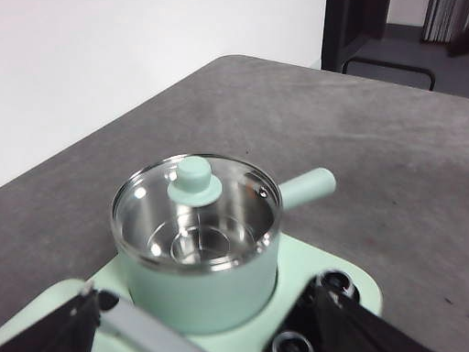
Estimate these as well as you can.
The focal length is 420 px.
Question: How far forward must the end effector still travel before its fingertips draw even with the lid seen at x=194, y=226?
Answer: That'd be 297 millimetres.

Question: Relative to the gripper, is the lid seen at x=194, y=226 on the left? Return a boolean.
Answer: true

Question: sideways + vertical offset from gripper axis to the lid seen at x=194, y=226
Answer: You'd move 16 millimetres to the left and 110 millimetres down.

